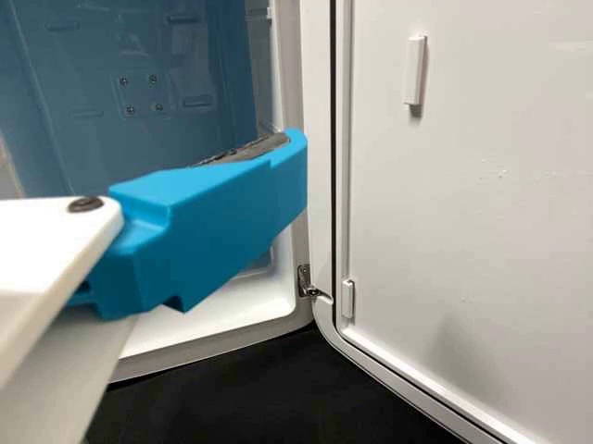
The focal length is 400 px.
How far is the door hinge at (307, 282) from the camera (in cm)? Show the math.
Actual size ≈ 2.8 cm
Opposite edges: (303, 265), (311, 296)
Apparent size = √((311 − 303)² + (296 − 265)²) = 32 px
Distance from the camera = focal length × actual size / apparent size = 400 × 2.8 / 32 = 35.0 cm
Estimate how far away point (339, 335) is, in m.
0.34
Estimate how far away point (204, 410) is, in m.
0.32
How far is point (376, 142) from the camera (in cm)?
25.9
